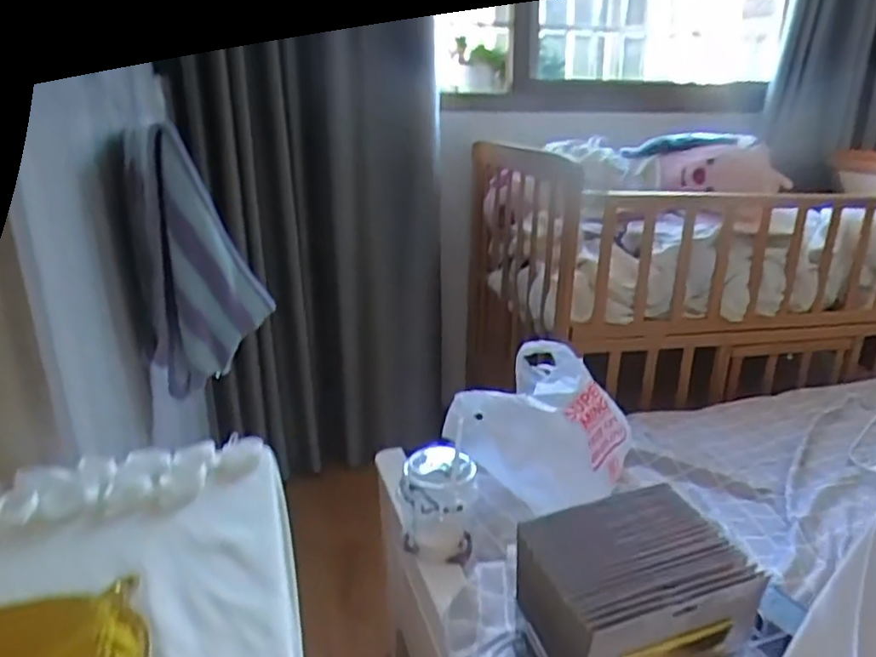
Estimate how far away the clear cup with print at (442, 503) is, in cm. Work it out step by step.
Endpoints: (440, 444), (431, 562)
Physical span ≈ 15.9 cm
Apparent span = √((440 − 431)² + (562 − 444)²) = 118 px
Focal length ≈ 670 px
Distance = focal length × physical span ÷ apparent span = 670 × 15.9 ÷ 118 = 90.3 cm
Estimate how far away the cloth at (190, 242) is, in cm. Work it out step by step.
Endpoints: (123, 136), (240, 343)
Physical span ≈ 27.2 cm
Apparent span = √((240 − 123)² + (343 − 136)²) = 238 px
Distance = focal length × physical span ÷ apparent span = 670 × 27.2 ÷ 238 = 76.6 cm
